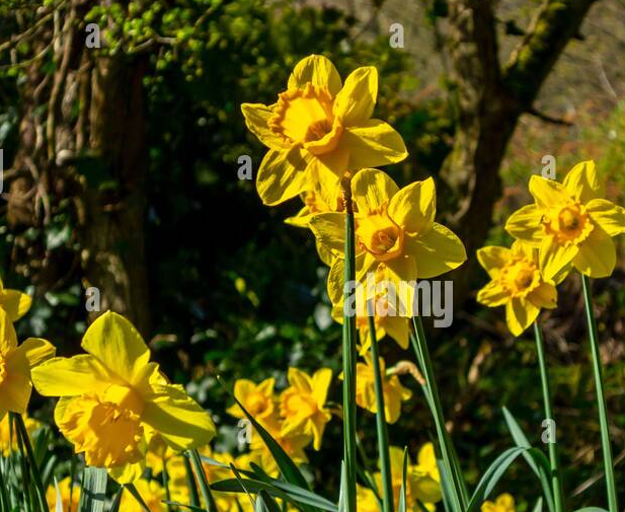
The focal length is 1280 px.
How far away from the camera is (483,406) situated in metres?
4.44

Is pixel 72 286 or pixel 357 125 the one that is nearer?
pixel 357 125

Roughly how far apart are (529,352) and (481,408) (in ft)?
1.14

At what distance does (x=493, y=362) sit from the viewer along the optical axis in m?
4.54

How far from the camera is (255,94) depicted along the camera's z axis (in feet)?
17.4

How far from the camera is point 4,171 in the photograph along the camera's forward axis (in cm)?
458

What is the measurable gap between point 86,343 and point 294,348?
3031 millimetres

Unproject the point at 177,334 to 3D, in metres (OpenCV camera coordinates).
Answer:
(-0.48, 0.28, 4.61)

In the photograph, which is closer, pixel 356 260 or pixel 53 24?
pixel 356 260

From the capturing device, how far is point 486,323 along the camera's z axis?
4.63m

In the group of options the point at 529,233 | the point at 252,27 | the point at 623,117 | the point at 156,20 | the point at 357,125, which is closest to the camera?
the point at 357,125

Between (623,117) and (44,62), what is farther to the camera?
(623,117)

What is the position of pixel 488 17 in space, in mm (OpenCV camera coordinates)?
(586, -789, 4288)

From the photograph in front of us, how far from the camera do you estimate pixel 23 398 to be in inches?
57.8

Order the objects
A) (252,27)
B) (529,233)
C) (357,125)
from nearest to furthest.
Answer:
(357,125) < (529,233) < (252,27)

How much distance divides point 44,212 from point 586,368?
1974 mm

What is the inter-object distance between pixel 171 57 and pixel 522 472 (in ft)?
5.75

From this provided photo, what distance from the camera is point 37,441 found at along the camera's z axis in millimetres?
2662

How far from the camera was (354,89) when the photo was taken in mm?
1367

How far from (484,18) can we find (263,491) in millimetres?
3150

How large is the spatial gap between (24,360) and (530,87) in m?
3.24

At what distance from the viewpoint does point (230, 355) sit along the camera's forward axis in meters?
4.31

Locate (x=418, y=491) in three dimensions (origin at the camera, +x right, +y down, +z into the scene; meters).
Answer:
(0.18, 0.40, 2.13)
